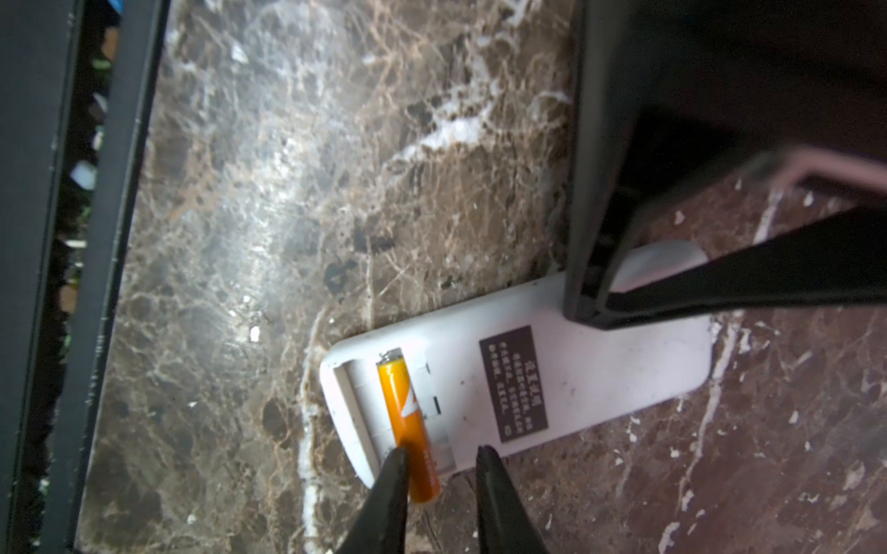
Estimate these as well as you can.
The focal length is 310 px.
Could the gripper sweep through the whole right half of the photo and hit the remote control?
Yes.
To spot the remote control near the beginning of an edge-to-edge sweep of the photo, should the sweep begin at the right or left edge?
Right.
